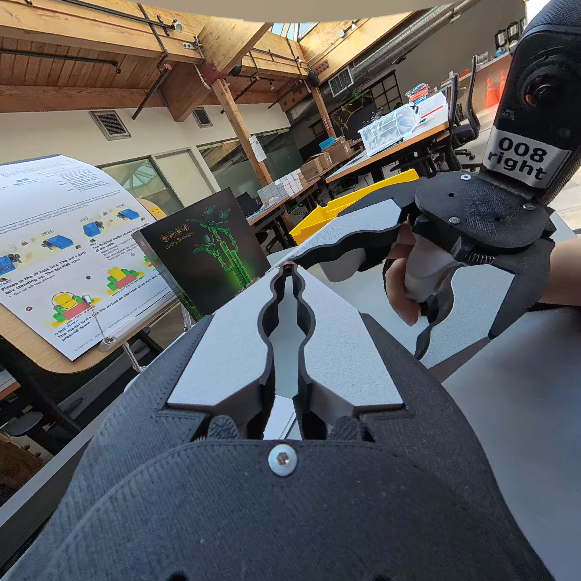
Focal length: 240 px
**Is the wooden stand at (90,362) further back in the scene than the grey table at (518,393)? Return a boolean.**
True

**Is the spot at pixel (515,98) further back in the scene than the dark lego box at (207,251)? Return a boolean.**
False

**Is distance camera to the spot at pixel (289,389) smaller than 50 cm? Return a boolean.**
True

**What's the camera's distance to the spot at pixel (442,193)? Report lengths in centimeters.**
15.9 cm.

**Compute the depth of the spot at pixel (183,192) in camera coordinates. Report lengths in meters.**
4.879 m.

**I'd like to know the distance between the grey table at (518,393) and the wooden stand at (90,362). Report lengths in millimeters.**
533 mm.

